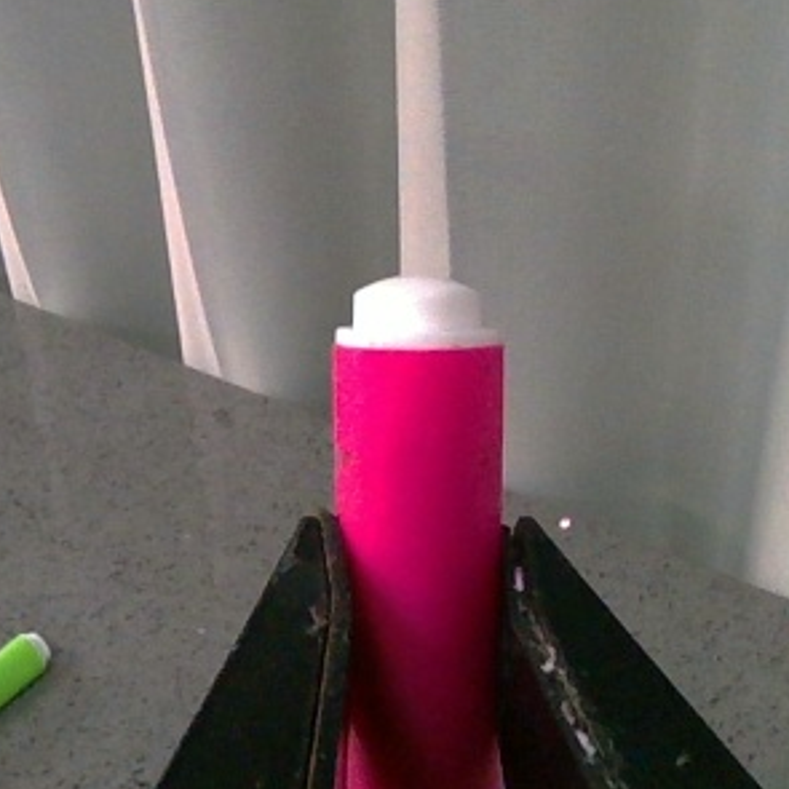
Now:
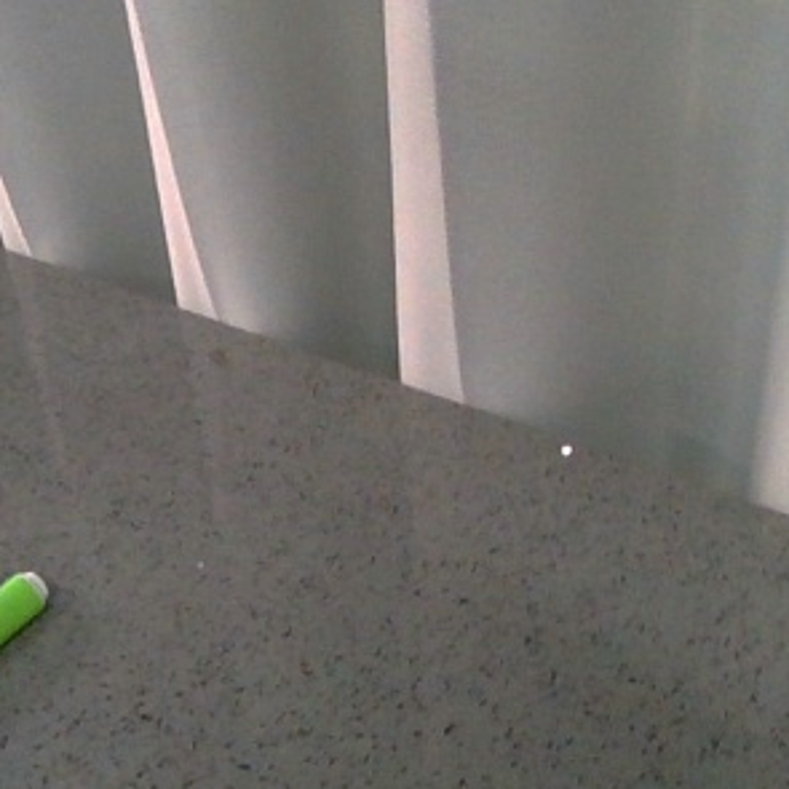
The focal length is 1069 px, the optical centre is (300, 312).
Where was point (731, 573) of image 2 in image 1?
[726, 653]
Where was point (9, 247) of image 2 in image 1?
[17, 296]
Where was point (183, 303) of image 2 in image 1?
[188, 360]
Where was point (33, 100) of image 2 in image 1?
[47, 155]
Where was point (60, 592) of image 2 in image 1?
[61, 653]
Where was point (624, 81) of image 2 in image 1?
[629, 163]
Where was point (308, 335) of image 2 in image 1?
[312, 395]
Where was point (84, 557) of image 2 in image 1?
[86, 618]
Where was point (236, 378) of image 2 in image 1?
[240, 437]
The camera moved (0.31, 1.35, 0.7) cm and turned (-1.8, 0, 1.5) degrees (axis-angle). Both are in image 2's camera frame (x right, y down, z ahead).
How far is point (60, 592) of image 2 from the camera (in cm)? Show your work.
In image 1: (61, 653)
Lens distortion: small
Corrected for the turn = (61, 653) rotated by (1.8, 0, -1.5) degrees = (72, 622)
Disparity in y = 622 − 592 = 30 px
Pixels from centre = 622 − 312 = 310 px
Depth = (focal length × move down − pixels from centre × move ahead) / disparity = (1069 × 1.35 − 310 × 0.7) / 30 = (1443.15 − 217) / 30 = 1226.15 / 30 = 40.9 cm
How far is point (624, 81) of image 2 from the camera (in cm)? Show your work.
In image 1: (629, 163)
Lens distortion: small
Corrected for the turn = (629, 163) rotated by (1.8, 0, -1.5) degrees = (626, 120)
Disparity in y = 120 − 81 = 39 px
Pixels from centre = 120 − 312 = -192 px
Depth = (focal length × move down − pixels from centre × move ahead) / disparity = (1069 × 1.35 − (-192) × 0.7) / 39 = (1443.15 − (-134.4)) / 39 = 1577.55 / 39 = 40.4 cm
